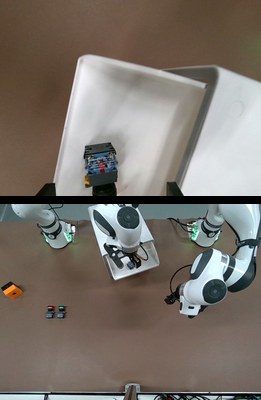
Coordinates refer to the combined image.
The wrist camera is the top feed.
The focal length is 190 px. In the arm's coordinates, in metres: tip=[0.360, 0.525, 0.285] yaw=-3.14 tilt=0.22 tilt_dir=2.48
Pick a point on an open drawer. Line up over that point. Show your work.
Open drawer: pixel (132, 116)
Going straight down, the gripper lands at: (106, 163)
Offset right in the image ~ 0.034 m
Offset up in the image ~ 0.044 m
Image right, in the arm's axes = (cos(yaw), sin(yaw)) = (cos(-3.14), sin(-3.14)) = (-1.000, -0.002)
Image up, in the arm's axes = (-sin(yaw), cos(yaw)) = (0.002, -1.000)
Move = offset right * image right + offset up * image up = 0.034 * (-1.000, -0.002) + 0.044 * (0.002, -1.000) = (-0.034, -0.044) m
Target = tip + move = (0.360, 0.525) + (-0.034, -0.044) = (0.326, 0.481) m
Length of the move = sqrt((-0.034)**2 + (-0.044)**2) = 0.056 m
Lined up before moving (within 0.02 m)? 0.056 >= 0.02, so no
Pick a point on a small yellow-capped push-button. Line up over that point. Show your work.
Small yellow-capped push-button: pixel (100, 179)
Going straight down, the gripper lands at: (106, 163)
Offset right in the image ~ -0.007 m
Offset up in the image ~ -0.016 m
Image right, in the arm's axes = (cos(yaw), sin(yaw)) = (cos(-3.14), sin(-3.14)) = (-1.000, -0.002)
Image up, in the arm's axes = (-sin(yaw), cos(yaw)) = (0.002, -1.000)
Move = offset right * image right + offset up * image up = -0.007 * (-1.000, -0.002) + (-0.016) * (0.002, -1.000) = (0.007, 0.016) m
Target = tip + move = (0.360, 0.525) + (0.007, 0.016) = (0.367, 0.541) m
Length of the move = sqrt(0.007**2 + 0.016**2) = 0.017 m
Lined up before moving (within 0.02 m)? 0.017 < 0.02, so yes
